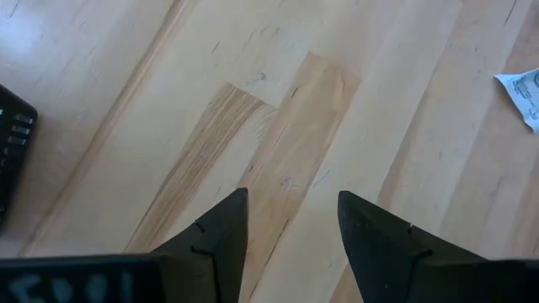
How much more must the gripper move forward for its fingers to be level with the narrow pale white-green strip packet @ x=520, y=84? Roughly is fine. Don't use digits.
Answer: Ten centimetres
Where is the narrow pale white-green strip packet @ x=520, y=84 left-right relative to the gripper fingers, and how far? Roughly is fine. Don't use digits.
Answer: Right: seventeen centimetres
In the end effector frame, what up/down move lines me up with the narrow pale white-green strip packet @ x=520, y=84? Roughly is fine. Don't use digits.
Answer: Up: four centimetres
